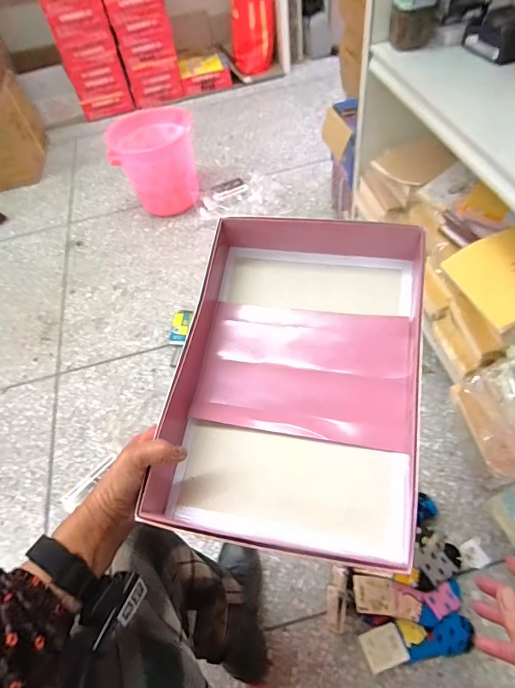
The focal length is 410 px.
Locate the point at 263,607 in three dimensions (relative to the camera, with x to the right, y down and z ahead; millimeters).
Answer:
(12, 549, 865)

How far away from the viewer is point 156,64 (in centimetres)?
216.4

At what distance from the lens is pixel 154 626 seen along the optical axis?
0.45m

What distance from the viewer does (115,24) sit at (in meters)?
1.98

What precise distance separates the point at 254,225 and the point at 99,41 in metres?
2.08

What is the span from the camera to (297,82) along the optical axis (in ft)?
7.49

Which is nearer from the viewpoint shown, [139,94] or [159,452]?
[159,452]

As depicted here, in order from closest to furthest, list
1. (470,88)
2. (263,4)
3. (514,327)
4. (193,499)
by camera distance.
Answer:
(193,499)
(514,327)
(470,88)
(263,4)

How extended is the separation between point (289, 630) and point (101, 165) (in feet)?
6.63

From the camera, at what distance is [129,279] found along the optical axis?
1.51m

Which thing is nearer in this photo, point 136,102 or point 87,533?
point 87,533

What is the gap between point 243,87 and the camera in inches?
91.82

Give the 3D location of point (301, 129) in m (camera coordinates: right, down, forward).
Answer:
(0.213, -1.035, 2.002)

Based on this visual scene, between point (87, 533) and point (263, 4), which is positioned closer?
point (87, 533)

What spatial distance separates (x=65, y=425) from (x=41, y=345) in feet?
1.18

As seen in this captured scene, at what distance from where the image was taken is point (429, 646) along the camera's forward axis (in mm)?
774

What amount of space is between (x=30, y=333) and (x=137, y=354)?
43.1 centimetres

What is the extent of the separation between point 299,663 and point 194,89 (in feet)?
8.33

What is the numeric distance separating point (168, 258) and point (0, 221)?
0.87 meters

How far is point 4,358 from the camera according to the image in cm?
137.5

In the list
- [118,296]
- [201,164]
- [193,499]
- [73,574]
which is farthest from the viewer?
[201,164]

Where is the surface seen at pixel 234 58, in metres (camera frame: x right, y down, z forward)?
(-0.135, -1.643, 2.385)

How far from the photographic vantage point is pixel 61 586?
13.90 inches
